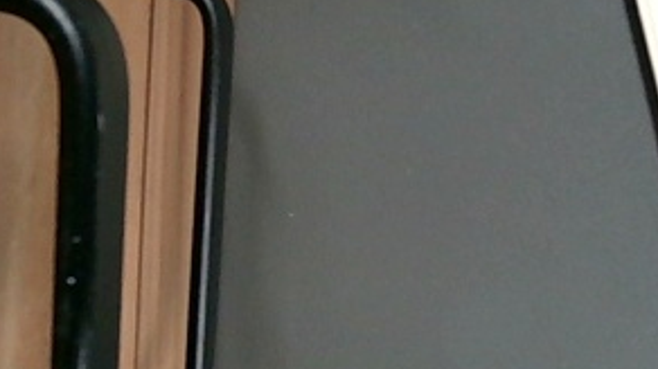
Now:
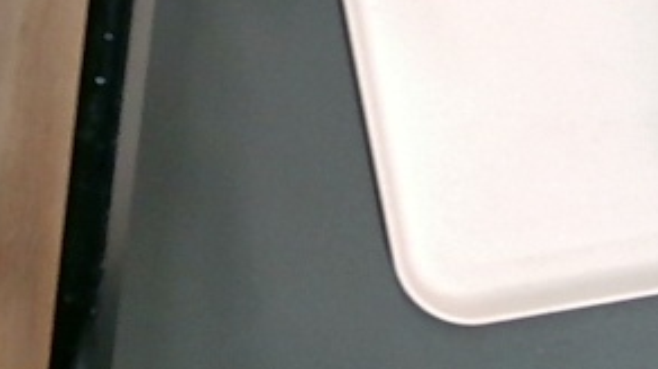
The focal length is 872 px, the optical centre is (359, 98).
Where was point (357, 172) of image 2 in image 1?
out of view
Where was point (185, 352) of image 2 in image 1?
out of view
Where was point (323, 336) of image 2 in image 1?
out of view
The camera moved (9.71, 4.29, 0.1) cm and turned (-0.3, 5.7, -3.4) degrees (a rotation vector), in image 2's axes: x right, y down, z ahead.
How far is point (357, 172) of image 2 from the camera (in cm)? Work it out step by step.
Same point in image 1: out of view, so can't triangulate
Depth by eye ≈ 40.4 cm
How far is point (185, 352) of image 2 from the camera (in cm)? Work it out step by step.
Same point in image 1: out of view, so can't triangulate
Depth by eye ≈ 41.8 cm
